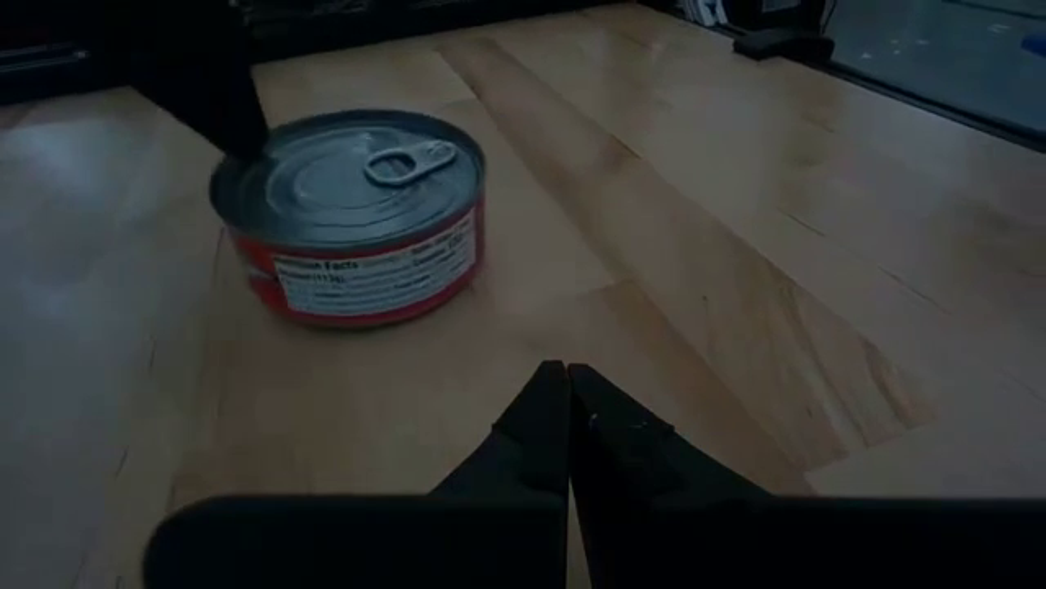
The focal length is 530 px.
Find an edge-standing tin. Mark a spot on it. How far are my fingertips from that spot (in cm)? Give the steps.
Where the fingertips would meet: pixel (575, 392), depth ≈ 11.0 cm
Edge-standing tin: pixel (350, 211), depth ≈ 15.8 cm
Ahead = object depth - fingertip depth = 15.8 - 11.0 = 4.8 cm
Right of the fingertips ≈ -6.3 cm
Down from the fingertips ≈ -4.5 cm
Distance = √(ahead² + right² + down²) = √(4.8² + (-6.3)² + (-4.5)²) = 9.1 cm
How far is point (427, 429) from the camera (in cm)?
13.6
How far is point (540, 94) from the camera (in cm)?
31.3
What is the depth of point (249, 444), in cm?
13.6
